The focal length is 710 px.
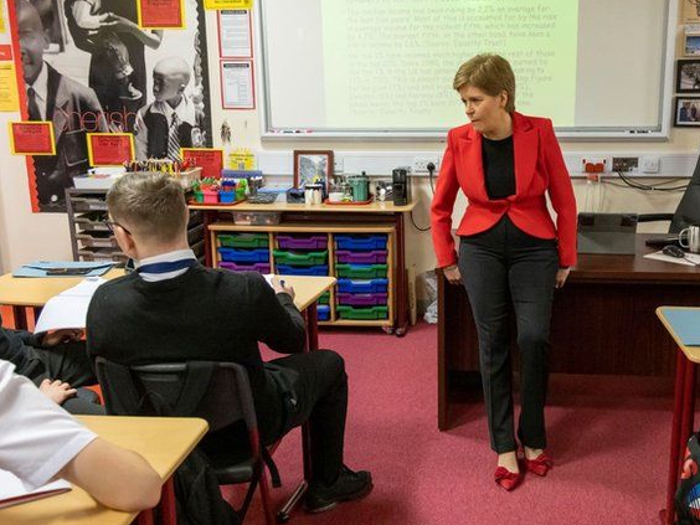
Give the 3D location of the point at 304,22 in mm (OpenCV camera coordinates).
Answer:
(-259, -1408, 4222)

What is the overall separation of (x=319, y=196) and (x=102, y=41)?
5.45 ft

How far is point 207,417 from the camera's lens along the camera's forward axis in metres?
1.77

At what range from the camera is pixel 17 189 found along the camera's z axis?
490 centimetres

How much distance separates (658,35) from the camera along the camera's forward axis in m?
3.84

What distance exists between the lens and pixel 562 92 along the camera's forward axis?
402cm

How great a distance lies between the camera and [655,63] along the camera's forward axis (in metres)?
3.88

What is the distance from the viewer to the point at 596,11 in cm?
387

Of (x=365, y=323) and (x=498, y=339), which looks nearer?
(x=498, y=339)

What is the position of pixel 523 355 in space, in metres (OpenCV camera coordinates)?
(0.62, 0.33, 2.50)

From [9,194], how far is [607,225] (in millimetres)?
3911

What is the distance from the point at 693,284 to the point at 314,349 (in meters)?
1.45

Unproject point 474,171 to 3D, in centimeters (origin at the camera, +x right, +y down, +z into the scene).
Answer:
(44, -32, 248)

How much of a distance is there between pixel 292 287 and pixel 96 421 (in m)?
1.02

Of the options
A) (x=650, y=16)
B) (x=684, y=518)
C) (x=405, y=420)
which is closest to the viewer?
(x=684, y=518)

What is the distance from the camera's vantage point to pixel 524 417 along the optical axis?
2.56 meters

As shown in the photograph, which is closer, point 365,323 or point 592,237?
point 592,237

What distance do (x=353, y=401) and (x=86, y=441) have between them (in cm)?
211

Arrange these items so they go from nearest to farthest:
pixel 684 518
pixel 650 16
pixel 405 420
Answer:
pixel 684 518
pixel 405 420
pixel 650 16

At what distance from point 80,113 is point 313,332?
2747 mm

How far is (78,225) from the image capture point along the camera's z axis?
443 centimetres

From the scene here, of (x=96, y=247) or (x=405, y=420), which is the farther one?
(x=96, y=247)

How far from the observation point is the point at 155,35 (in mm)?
4422
